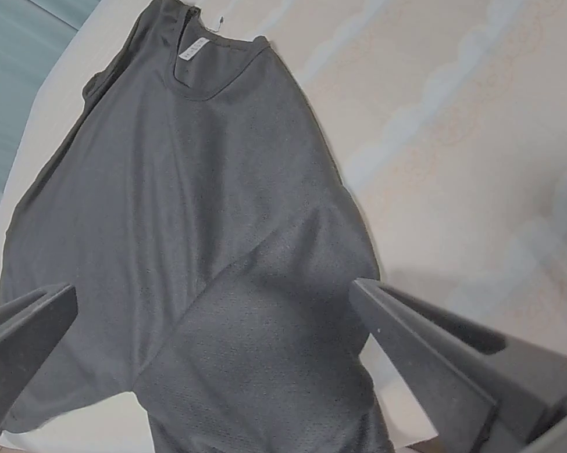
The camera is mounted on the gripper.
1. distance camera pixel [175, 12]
27.5 cm
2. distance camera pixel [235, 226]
17.8 cm
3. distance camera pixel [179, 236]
20.3 cm
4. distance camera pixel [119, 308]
22.0 cm
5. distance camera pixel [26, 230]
41.8 cm
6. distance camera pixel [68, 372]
24.0 cm
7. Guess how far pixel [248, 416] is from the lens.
14.2 cm
